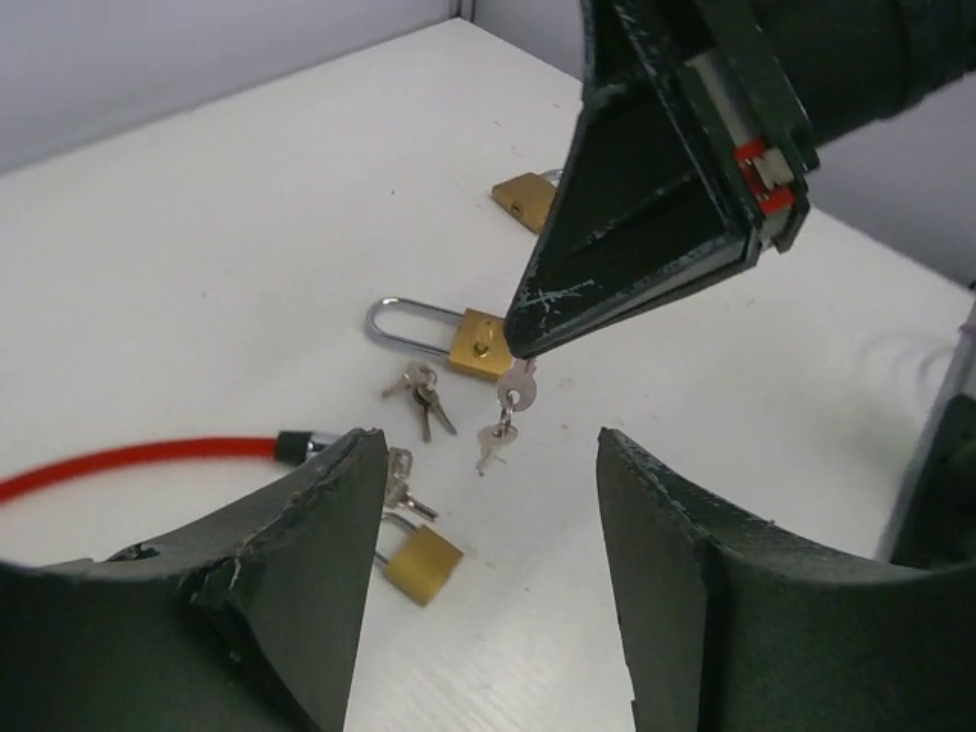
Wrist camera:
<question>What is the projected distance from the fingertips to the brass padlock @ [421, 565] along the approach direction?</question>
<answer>2 inches</answer>
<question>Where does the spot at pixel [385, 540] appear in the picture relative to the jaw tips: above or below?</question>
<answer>Below</answer>
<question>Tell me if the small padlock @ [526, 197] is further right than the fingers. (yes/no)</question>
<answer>Yes</answer>
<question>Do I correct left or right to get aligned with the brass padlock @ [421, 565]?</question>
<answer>Left</answer>
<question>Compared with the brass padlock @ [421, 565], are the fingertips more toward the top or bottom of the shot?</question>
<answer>Top</answer>
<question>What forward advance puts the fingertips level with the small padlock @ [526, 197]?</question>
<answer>16 inches</answer>
